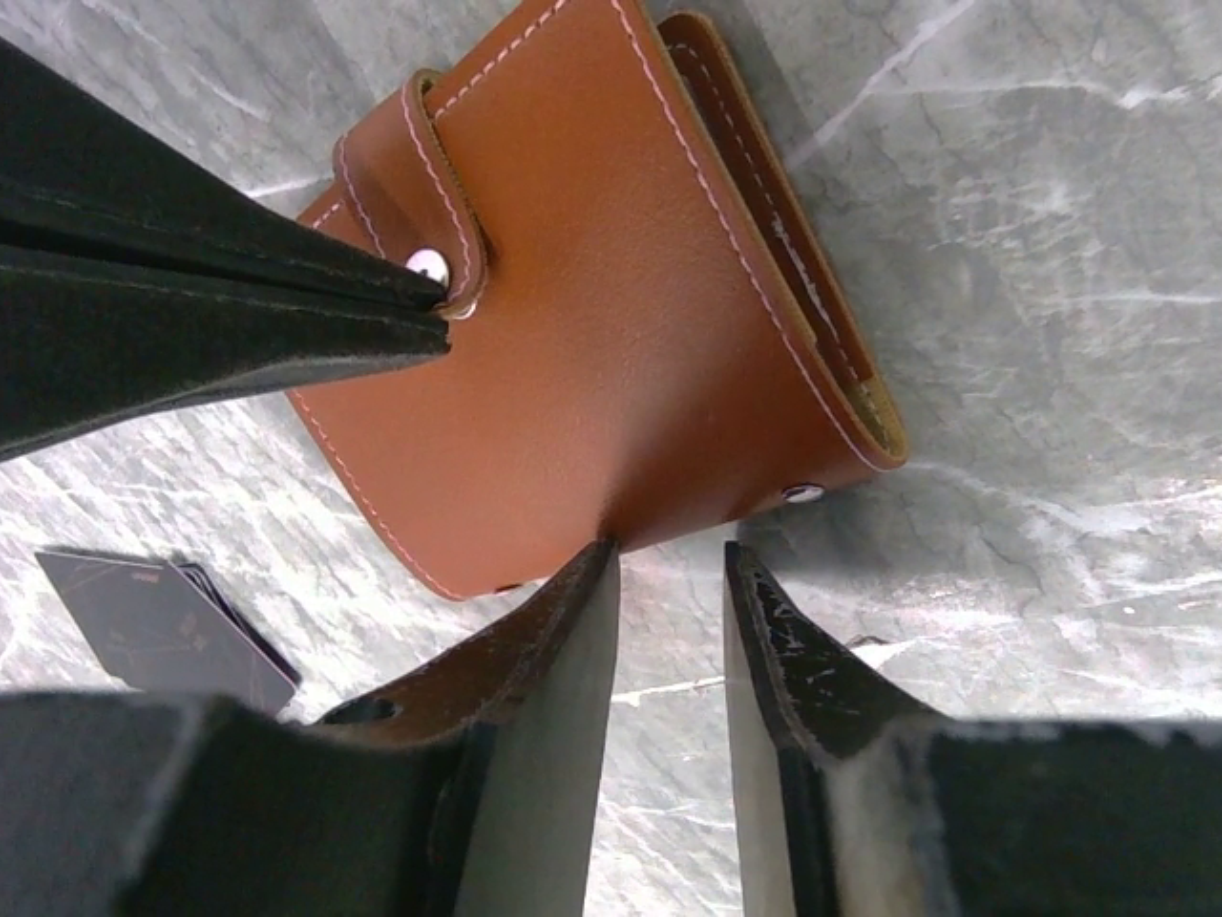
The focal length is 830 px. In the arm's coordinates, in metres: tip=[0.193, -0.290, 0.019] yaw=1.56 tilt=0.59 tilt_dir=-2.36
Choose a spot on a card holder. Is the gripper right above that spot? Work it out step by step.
Card holder: at (653, 400)
Going straight down, the gripper lands at: (692, 536)
Offset right in the picture ≈ 0.001 m
Offset up in the picture ≈ 0.034 m
Picture right, in the arm's axes = (cos(yaw), sin(yaw)) = (cos(1.56), sin(1.56)) = (0.011, 1.000)
Picture up, in the arm's axes = (-sin(yaw), cos(yaw)) = (-1.000, 0.011)
Move = offset right · picture right + offset up · picture up = 0.001 · (0.011, 1.000) + 0.034 · (-1.000, 0.011) = (-0.034, 0.001) m
Target = tip + move = (0.193, -0.290) + (-0.034, 0.001) = (0.159, -0.289) m
Distance to move = √((-0.034)² + 0.001²) = 0.034 m
Lined up (within 0.02 m)? 0.034 ≥ 0.02, so no
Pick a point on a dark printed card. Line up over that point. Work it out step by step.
Dark printed card: at (168, 635)
Going straight down, the gripper lands at: (692, 536)
Offset right in the picture ≈ -0.186 m
Offset up in the picture ≈ -0.089 m
Picture right, in the arm's axes = (cos(yaw), sin(yaw)) = (cos(1.56), sin(1.56)) = (0.011, 1.000)
Picture up, in the arm's axes = (-sin(yaw), cos(yaw)) = (-1.000, 0.011)
Move = offset right · picture right + offset up · picture up = -0.186 · (0.011, 1.000) + (-0.089) · (-1.000, 0.011) = (0.087, -0.187) m
Target = tip + move = (0.193, -0.290) + (0.087, -0.187) = (0.280, -0.477) m
Distance to move = √(0.087² + (-0.187)²) = 0.206 m
Lined up before the move (within 0.02 m)? 0.206 ≥ 0.02, so no
